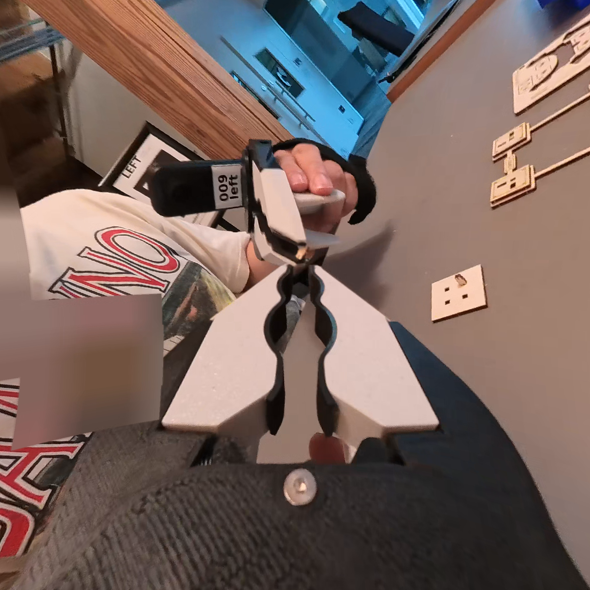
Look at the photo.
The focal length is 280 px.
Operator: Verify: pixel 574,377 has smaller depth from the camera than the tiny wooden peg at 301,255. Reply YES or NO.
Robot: YES
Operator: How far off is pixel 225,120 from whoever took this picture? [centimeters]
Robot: Looks like 81 centimeters.
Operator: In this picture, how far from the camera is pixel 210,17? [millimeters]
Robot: It's about 3548 millimeters away.
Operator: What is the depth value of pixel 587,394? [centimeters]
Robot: I'd estimate 10 centimeters.
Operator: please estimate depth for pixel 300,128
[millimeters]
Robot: The depth is 3874 millimeters.
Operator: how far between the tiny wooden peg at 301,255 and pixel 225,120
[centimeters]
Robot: ~85 centimeters
